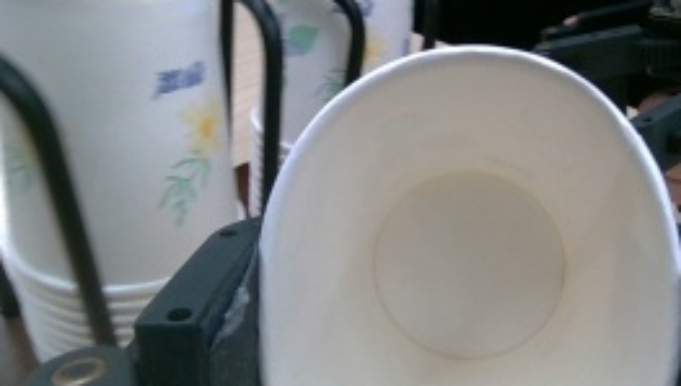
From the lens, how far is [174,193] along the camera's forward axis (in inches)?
6.37

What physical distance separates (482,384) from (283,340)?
3.9 centimetres

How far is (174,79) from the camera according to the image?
15.0cm

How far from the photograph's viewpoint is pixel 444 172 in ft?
0.326

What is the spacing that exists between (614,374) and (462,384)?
0.030 meters

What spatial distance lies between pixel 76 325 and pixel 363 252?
0.112 metres

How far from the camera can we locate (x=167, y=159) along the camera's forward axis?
0.156m

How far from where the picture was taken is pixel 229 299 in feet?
0.251

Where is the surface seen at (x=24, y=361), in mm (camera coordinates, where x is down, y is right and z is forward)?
(57, -105, 197)

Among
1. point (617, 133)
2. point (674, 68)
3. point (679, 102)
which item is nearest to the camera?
point (617, 133)

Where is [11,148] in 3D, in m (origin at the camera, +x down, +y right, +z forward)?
(-0.011, -0.084, 0.154)

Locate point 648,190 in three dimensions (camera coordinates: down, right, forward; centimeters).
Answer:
(0.0, 4.3, 7.4)

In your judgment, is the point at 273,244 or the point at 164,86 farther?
the point at 164,86

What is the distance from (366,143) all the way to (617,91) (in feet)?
0.704

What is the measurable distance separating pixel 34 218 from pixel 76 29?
2.19 inches

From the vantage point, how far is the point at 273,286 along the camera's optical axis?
0.085 metres

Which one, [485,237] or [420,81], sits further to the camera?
[485,237]

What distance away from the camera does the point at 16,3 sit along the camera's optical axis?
13.3cm

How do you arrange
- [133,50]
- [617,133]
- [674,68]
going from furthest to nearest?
[674,68]
[133,50]
[617,133]

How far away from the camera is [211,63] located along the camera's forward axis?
0.161m

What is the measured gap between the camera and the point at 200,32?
15.4 centimetres

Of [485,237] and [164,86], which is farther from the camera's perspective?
[164,86]
